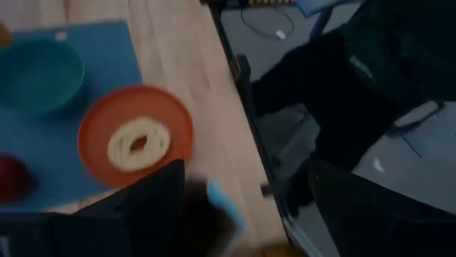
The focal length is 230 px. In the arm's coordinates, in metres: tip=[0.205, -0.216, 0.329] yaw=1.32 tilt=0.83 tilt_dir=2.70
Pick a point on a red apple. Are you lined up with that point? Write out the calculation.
Red apple: at (16, 181)
Spot straight below the gripper: (197, 224)
Offset right in the picture ≈ -0.271 m
Offset up in the picture ≈ 0.051 m
Picture right, in the arm's axes = (cos(yaw), sin(yaw)) = (cos(1.32), sin(1.32)) = (0.248, 0.969)
Picture up, in the arm's axes = (-sin(yaw), cos(yaw)) = (-0.969, 0.248)
Move = offset right * picture right + offset up * picture up = -0.271 * (0.248, 0.969) + 0.051 * (-0.969, 0.248) = (-0.117, -0.250) m
Goal = tip + move = (0.205, -0.216) + (-0.117, -0.250) = (0.088, -0.466) m
Length of the move = sqrt((-0.117)^2 + (-0.250)^2) = 0.276 m
Lined up (within 0.02 m)? 0.276 >= 0.02, so no
